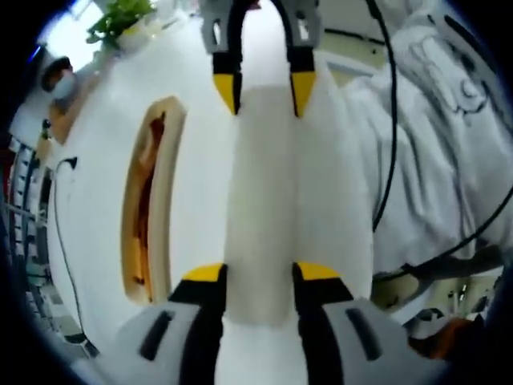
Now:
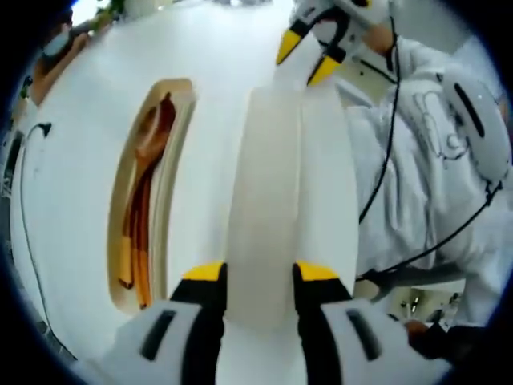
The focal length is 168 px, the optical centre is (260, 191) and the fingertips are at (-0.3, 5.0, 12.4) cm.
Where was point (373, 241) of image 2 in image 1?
[396, 230]
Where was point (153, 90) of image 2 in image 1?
[147, 112]
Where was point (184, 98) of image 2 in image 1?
[174, 113]
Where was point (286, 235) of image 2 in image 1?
[284, 236]
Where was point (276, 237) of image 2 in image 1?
[274, 238]
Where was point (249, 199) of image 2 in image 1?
[244, 204]
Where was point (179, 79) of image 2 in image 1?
[167, 98]
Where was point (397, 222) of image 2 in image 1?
[422, 205]
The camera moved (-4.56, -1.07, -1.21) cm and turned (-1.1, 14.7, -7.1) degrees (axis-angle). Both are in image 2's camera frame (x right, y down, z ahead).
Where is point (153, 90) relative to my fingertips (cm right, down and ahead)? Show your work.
Same point in image 1: (147, 112)
Lens distortion: too large to triangulate
Estimated depth ≈ 12.9 cm
Right of the camera ≈ -11.6 cm
Down from the camera ≈ -10.9 cm
From the fingertips = (right, down, depth) - fingertips = (-11.6, -10.9, 12.9) - (-0.3, 5.0, 12.4) = (-11.3, -15.9, 0.5) cm
Between the fingers? no
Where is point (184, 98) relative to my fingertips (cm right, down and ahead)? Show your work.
Same point in image 1: (174, 113)
Lens distortion: too large to triangulate
Estimated depth ≈ 13.3 cm
Right of the camera ≈ -7.4 cm
Down from the camera ≈ -9.1 cm
From the fingertips = (right, down, depth) - fingertips = (-7.4, -9.1, 13.3) - (-0.3, 5.0, 12.4) = (-7.1, -14.1, 0.9) cm
Between the fingers? no
